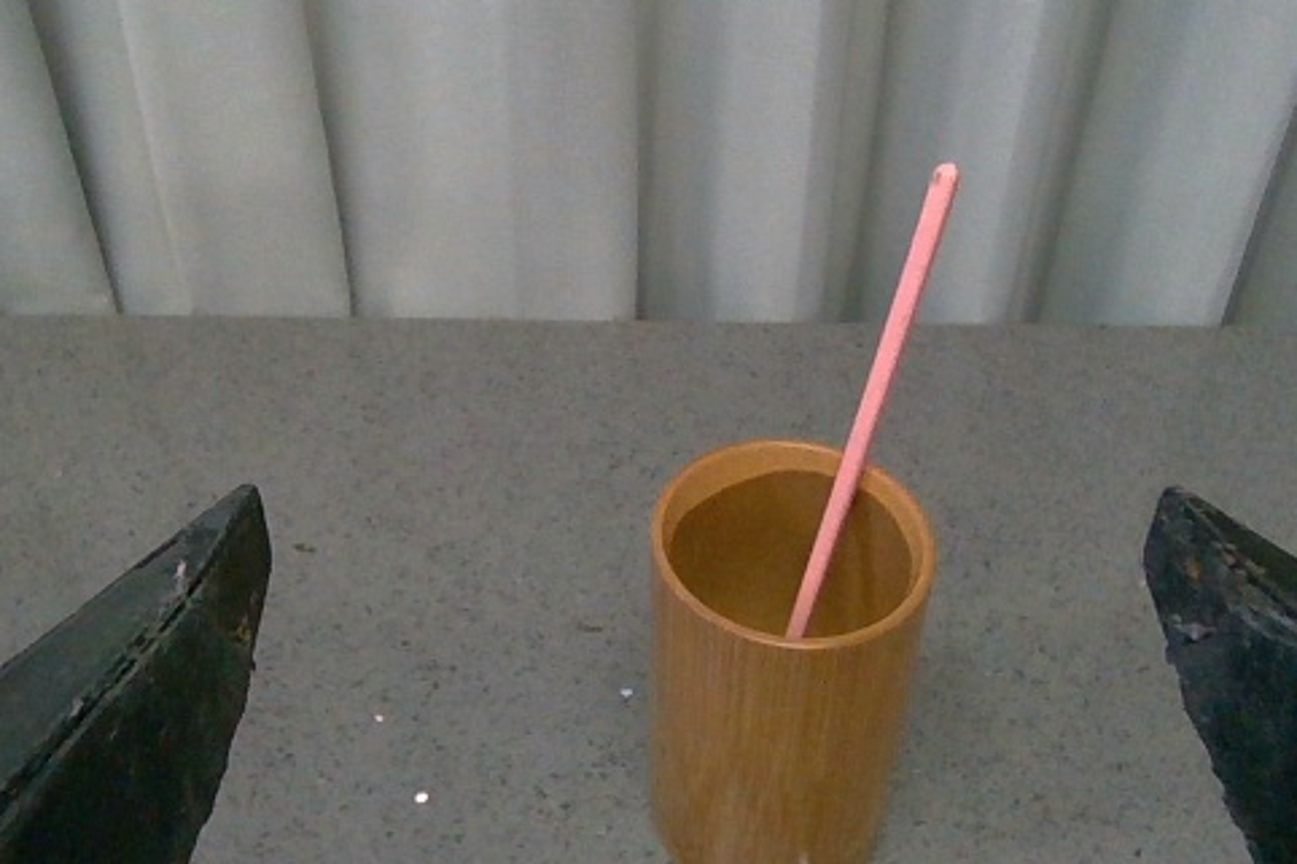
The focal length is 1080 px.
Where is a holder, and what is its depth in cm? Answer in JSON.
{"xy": [784, 703], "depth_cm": 28.6}
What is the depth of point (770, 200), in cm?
60.9
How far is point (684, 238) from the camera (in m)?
0.644
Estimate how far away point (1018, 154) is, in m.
0.586
